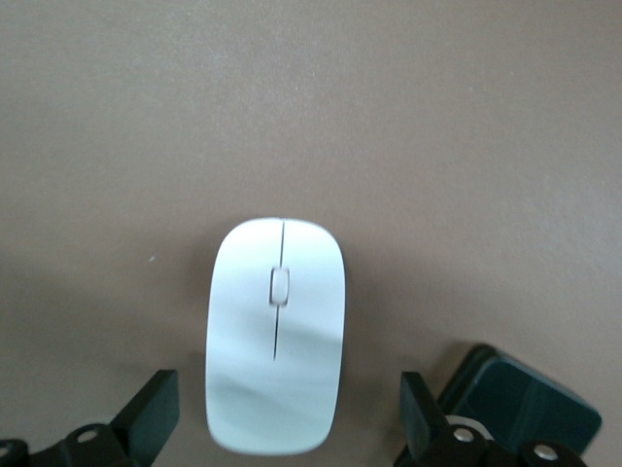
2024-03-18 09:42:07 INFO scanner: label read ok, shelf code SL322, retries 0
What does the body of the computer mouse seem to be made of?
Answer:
Smooth plastic
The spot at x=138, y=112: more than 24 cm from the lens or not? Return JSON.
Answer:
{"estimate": false}
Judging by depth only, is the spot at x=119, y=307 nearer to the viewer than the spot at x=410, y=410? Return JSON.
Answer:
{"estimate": false}
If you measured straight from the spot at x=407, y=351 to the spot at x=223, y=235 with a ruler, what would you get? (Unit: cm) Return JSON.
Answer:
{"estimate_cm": 10.8}
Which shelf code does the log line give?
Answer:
SL322
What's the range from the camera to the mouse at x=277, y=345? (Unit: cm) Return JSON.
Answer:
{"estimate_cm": 16.4}
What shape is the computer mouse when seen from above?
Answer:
It is a long rectangle with rounded ends, close to an oval.
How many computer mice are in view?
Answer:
There is one computer mouse.
